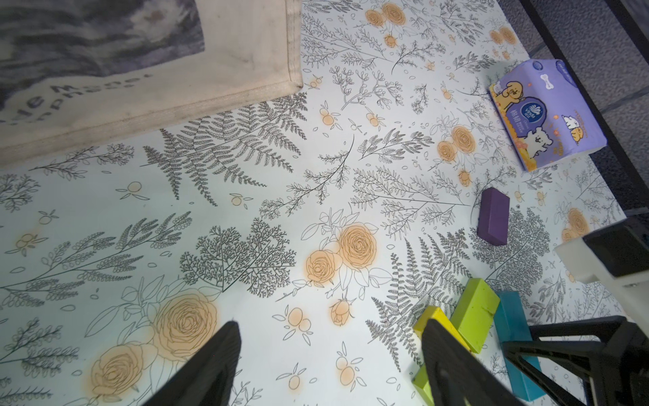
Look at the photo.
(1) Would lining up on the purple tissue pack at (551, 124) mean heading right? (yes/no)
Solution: yes
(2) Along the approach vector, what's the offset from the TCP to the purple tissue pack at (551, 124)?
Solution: approximately 24.3 cm
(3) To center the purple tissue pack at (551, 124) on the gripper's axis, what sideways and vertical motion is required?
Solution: 29.0 cm right, 3.8 cm up
